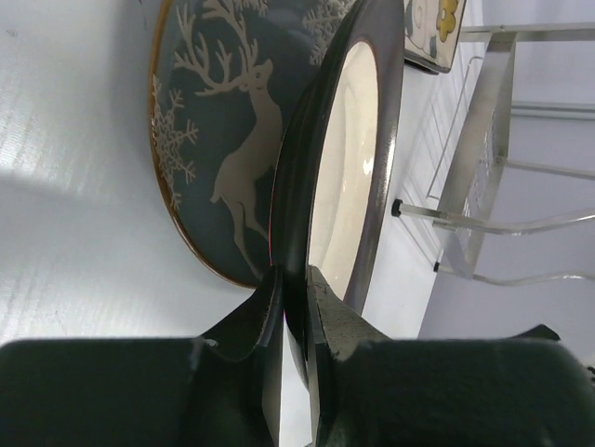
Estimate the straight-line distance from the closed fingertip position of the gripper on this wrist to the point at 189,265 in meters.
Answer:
0.076

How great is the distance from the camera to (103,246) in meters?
0.155

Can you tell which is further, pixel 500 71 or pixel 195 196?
pixel 500 71

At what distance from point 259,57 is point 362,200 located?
11.2cm

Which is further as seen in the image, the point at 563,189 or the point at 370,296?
the point at 563,189

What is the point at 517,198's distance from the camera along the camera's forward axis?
83.6 centimetres

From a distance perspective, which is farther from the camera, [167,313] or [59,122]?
[167,313]

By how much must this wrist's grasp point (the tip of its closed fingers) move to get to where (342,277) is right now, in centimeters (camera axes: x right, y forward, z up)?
(3.1, 10.5, -1.6)

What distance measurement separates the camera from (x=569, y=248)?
783 millimetres

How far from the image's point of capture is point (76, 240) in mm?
145

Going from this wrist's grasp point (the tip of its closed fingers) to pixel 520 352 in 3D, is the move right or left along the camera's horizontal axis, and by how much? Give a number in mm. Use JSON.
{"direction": "right", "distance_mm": 22}

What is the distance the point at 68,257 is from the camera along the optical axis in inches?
5.67

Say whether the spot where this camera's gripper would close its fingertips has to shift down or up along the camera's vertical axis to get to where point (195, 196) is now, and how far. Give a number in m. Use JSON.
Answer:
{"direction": "up", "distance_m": 0.032}

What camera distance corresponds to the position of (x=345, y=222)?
237 mm

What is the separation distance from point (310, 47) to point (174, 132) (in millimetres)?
121

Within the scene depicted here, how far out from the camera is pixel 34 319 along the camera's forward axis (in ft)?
0.458

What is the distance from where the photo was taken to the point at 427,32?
13.88 inches

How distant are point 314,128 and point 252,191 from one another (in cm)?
10.2

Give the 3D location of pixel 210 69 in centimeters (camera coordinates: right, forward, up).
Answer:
(-4.1, 16.7, 7.4)

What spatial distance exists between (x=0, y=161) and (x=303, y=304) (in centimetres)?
11.0

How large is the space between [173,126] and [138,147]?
0.019 meters

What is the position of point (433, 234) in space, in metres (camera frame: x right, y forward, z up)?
(0.251, 0.683, -0.009)

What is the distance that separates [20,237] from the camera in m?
0.129

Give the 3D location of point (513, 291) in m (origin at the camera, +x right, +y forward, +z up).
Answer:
(0.479, 0.809, -0.140)

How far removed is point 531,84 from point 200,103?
34.88 inches

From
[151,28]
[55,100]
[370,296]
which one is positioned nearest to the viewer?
[55,100]

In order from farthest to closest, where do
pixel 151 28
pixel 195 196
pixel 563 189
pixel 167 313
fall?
pixel 563 189 → pixel 167 313 → pixel 195 196 → pixel 151 28
